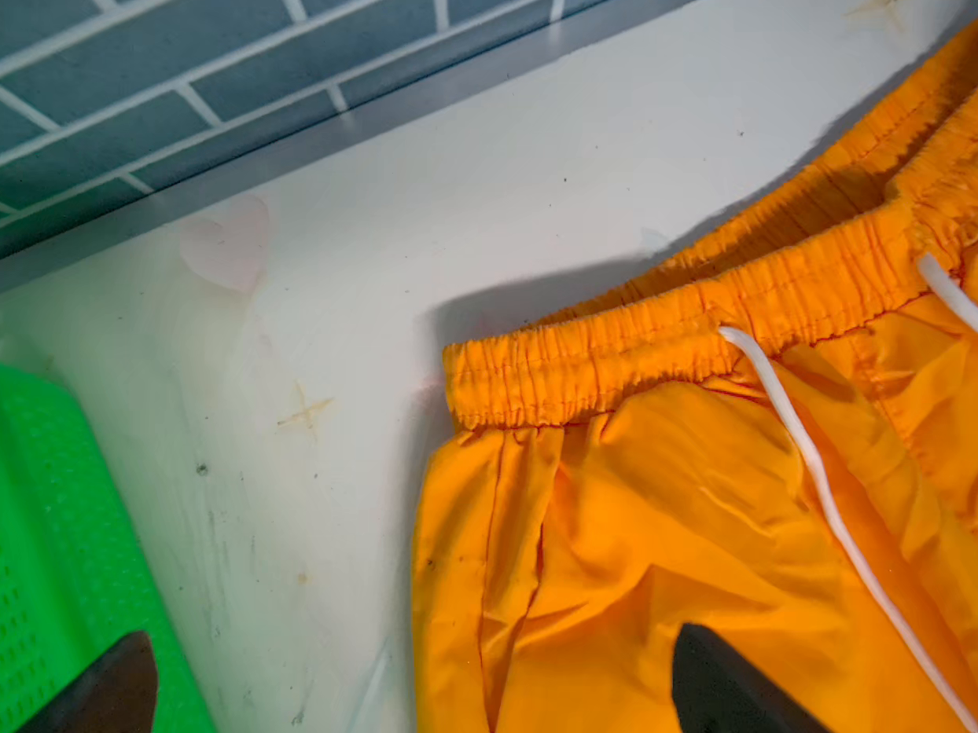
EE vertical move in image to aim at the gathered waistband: up
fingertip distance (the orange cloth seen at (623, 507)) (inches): 5.6
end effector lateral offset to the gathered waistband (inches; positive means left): -8.5
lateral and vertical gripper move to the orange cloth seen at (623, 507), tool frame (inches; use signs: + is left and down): (-3.4, 2.4)
